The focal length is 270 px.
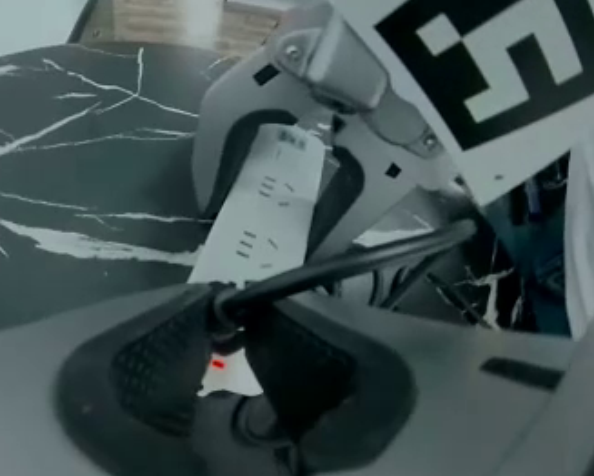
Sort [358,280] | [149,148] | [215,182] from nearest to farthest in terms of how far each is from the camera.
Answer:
[215,182] → [149,148] → [358,280]

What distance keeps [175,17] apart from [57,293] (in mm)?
1785

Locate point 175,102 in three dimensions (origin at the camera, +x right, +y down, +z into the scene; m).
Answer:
(-0.099, -0.111, 0.193)

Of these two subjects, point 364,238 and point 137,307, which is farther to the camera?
point 364,238

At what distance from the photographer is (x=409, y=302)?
232mm

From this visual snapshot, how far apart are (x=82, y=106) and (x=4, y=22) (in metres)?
0.717

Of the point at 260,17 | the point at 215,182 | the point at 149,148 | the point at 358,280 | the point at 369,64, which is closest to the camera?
the point at 369,64

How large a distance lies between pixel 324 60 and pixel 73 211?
0.537 ft

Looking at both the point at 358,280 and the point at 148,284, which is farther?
the point at 358,280

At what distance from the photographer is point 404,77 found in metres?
0.071

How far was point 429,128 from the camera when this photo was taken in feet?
0.331

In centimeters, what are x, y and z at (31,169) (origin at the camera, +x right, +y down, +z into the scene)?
(-17.3, -3.4, 12.4)

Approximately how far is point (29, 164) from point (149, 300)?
14.8 centimetres

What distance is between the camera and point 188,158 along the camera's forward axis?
0.599 feet

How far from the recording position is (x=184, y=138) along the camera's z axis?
186mm

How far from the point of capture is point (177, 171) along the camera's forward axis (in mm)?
175

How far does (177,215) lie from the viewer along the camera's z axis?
0.166 m

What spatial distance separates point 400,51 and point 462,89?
0.069ft

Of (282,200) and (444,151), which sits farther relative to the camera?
(282,200)

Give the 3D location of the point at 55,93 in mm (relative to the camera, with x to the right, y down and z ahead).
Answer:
(-193, -107, 143)

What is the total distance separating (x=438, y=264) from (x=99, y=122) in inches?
12.47

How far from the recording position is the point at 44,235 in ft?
0.399

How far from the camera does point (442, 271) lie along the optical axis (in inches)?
10.29
